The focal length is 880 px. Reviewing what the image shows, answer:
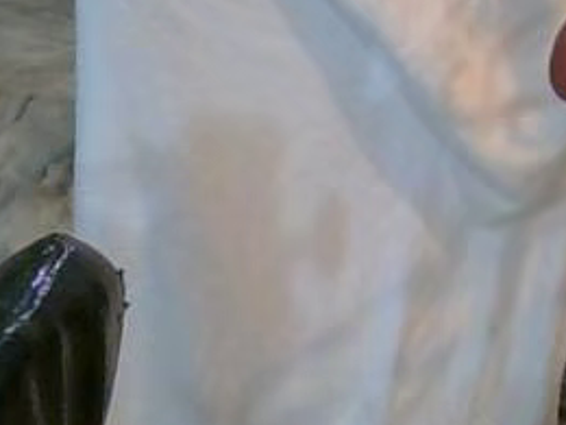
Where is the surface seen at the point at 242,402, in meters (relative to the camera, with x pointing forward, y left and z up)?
(0.599, 0.027, -0.130)

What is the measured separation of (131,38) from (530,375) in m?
0.472

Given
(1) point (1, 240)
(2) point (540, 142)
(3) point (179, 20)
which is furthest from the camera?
(1) point (1, 240)

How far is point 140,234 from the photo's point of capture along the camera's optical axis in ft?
1.594

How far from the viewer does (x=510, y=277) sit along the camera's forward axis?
2.092 feet

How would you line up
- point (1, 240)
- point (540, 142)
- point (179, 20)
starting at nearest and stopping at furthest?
point (179, 20), point (540, 142), point (1, 240)

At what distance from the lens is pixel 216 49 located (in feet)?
1.440

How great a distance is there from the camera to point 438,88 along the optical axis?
47.8cm

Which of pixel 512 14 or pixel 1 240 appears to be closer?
pixel 512 14

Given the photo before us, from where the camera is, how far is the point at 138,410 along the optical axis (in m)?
0.573

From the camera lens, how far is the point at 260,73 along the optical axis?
17.85 inches

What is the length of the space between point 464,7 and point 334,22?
73mm

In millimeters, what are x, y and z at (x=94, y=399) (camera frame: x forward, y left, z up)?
(92, 19, -19)

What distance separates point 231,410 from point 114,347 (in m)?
0.515

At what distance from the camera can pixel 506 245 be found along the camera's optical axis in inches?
23.73

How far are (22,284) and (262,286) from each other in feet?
1.497

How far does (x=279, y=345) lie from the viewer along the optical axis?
577mm

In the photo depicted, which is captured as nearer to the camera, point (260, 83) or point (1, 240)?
point (260, 83)

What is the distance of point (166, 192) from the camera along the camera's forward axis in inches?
18.77

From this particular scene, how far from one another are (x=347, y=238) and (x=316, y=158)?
0.066 m

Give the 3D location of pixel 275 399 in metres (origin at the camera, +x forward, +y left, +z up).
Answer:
(0.610, 0.005, -0.131)

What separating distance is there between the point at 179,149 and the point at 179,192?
0.026 m
